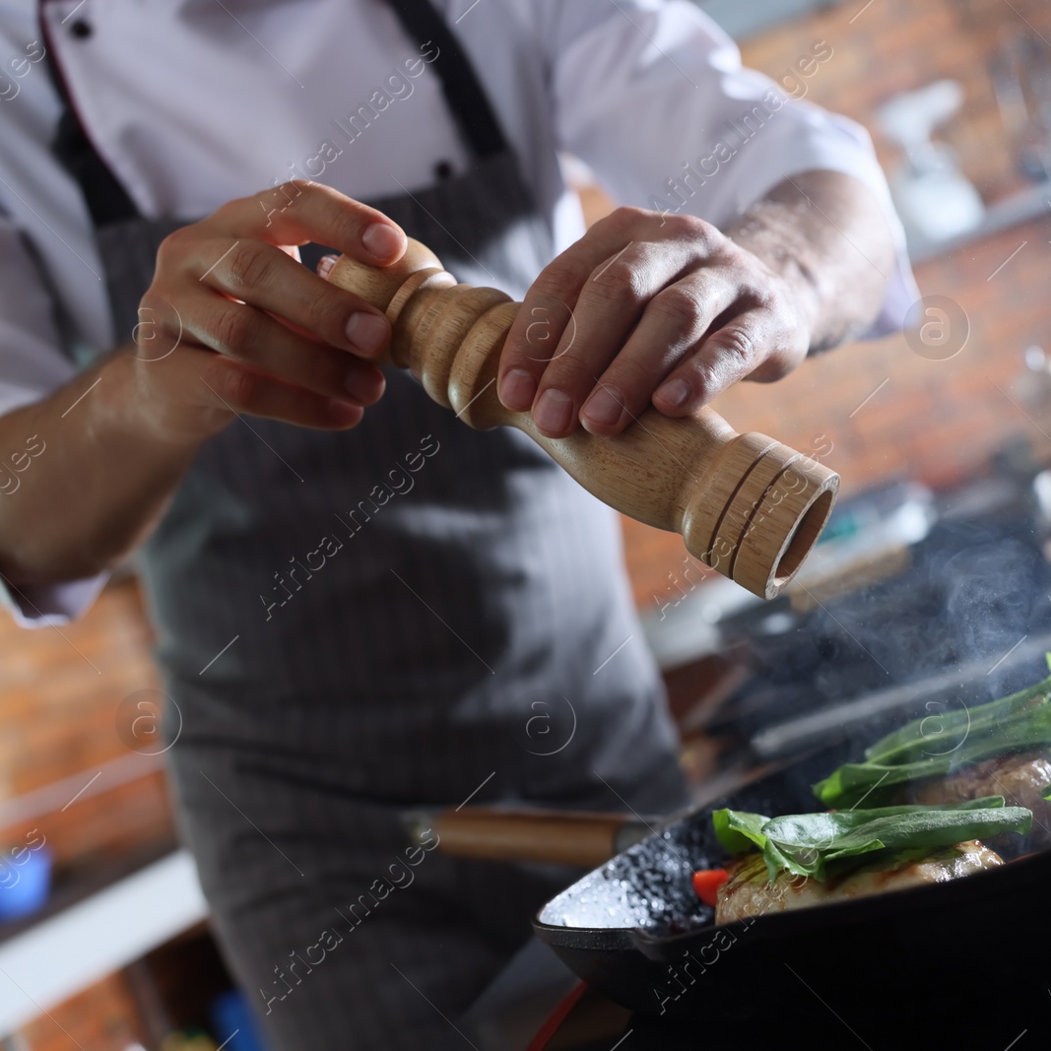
the seared meat at pixel (854, 885) end-to-end length - 105 mm.
the wooden pepper mill at pixel (625, 468) measured length - 200 mm.
line length the wooden pepper mill at pixel (625, 468) to the seared meat at pixel (854, 885) - 171 mm.
